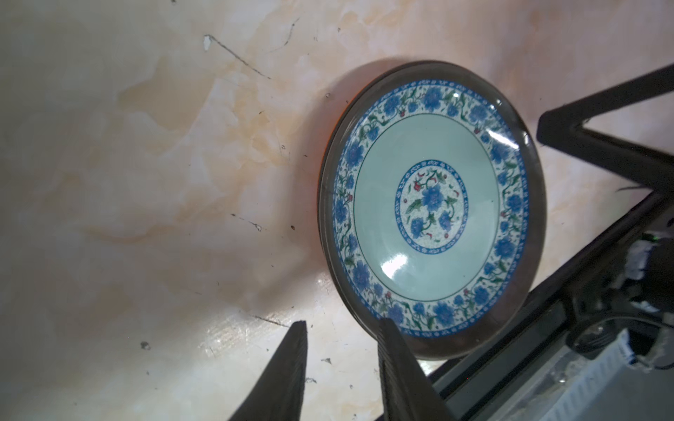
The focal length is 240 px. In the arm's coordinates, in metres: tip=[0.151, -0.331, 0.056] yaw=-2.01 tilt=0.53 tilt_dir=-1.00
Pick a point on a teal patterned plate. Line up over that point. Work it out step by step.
Teal patterned plate: pixel (431, 198)
Spot straight below the gripper: (311, 291)
Offset right in the image ≈ 0.076 m
Offset up in the image ≈ 0.052 m
Image right, in the arm's axes = (cos(yaw), sin(yaw)) = (cos(-2.01), sin(-2.01)) = (-0.425, -0.905)
Image up, in the arm's axes = (-sin(yaw), cos(yaw)) = (0.905, -0.425)
Move = offset right × image right + offset up × image up = 0.076 × (-0.425, -0.905) + 0.052 × (0.905, -0.425) = (0.015, -0.091) m
Target = tip + move = (0.151, -0.331) + (0.015, -0.091) = (0.166, -0.422) m
Length of the move = √(0.015² + (-0.091)²) = 0.092 m
Lined up before moving (within 0.02 m)? 0.092 ≥ 0.02, so no
